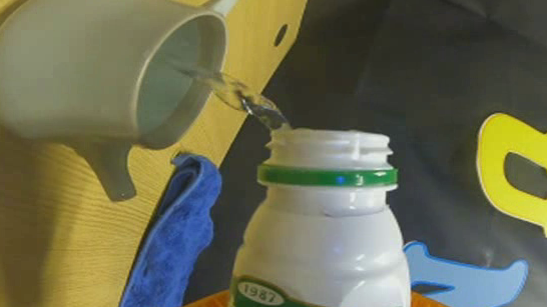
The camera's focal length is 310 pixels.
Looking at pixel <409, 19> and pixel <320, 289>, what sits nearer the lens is pixel <320, 289>.
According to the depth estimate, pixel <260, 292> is 0.079 m from the camera.
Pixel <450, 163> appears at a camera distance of 0.555 m.
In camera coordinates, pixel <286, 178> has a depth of 0.085 m.
